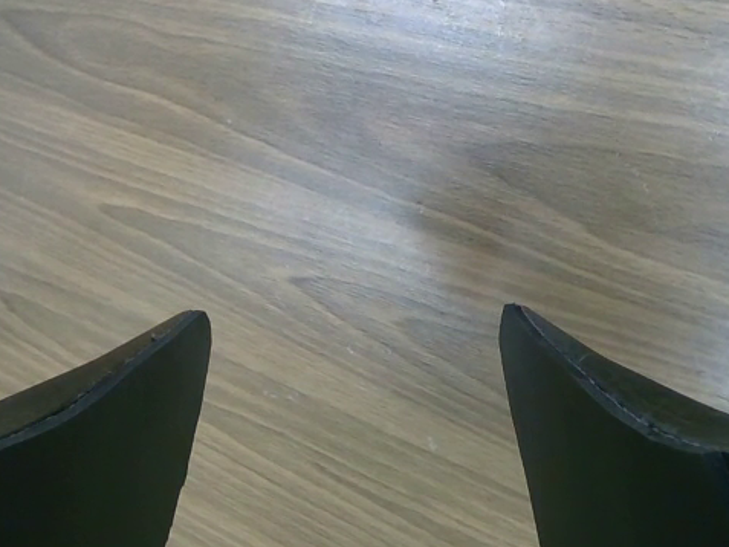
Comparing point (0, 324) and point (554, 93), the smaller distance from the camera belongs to point (554, 93).
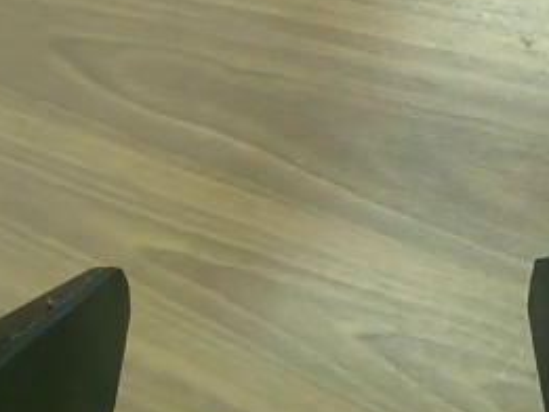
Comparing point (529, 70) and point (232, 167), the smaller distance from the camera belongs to point (529, 70).
